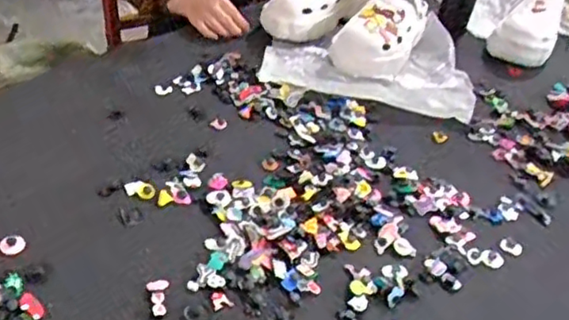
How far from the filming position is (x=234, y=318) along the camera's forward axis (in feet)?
2.156

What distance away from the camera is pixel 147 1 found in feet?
3.861

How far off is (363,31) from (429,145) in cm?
22.8

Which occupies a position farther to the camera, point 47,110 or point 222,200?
point 47,110

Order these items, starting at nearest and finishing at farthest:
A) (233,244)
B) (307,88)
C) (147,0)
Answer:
(233,244)
(307,88)
(147,0)

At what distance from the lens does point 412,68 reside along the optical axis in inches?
44.50

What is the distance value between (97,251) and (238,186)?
206 mm

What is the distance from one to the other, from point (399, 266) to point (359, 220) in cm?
8.0

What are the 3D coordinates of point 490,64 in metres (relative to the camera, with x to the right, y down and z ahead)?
(0.370, -0.170, 1.158)

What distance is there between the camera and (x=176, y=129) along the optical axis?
899 mm

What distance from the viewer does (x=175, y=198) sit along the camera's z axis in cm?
78.6

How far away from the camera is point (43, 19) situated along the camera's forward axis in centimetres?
243.6

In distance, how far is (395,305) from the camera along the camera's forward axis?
710mm

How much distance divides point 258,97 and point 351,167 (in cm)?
19.5

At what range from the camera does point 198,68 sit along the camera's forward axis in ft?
3.314

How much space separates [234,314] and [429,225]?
0.300 m

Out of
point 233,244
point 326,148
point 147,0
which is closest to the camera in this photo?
point 233,244

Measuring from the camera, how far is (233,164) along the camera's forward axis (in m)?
0.862

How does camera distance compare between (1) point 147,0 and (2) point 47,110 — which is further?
(1) point 147,0

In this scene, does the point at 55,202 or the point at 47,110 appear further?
the point at 47,110

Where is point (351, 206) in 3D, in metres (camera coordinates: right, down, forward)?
(0.086, 0.061, 0.816)

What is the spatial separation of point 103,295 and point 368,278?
0.302 meters

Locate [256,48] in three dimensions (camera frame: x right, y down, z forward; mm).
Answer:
(-49, -189, 1074)
